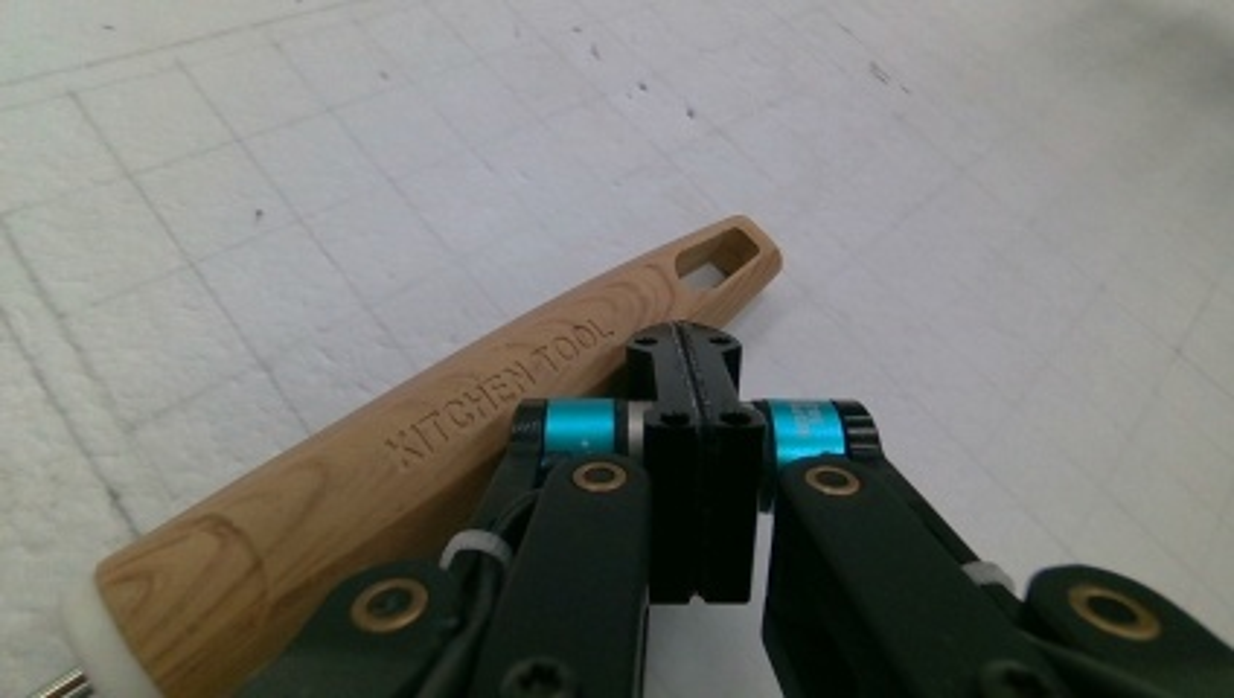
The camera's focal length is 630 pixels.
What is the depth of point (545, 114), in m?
0.15
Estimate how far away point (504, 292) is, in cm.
12.4
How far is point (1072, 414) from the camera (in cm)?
14.6
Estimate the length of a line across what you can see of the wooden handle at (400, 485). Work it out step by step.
Real size ≈ 11.3 cm
Edge pixels: (129, 648), (778, 259)
Size in pixels = √((778 - 129)² + (648 - 259)²) = 757 px
